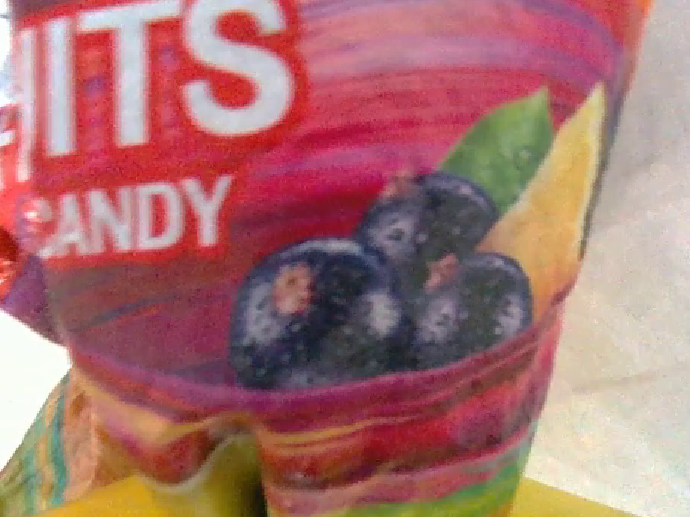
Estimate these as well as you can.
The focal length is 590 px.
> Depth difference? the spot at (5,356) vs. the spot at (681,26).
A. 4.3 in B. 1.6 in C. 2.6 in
C.
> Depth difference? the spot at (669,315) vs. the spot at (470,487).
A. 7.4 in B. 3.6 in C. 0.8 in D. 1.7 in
D.
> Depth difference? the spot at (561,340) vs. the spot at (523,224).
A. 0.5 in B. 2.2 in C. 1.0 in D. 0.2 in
B.
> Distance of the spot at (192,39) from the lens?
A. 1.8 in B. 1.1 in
A.
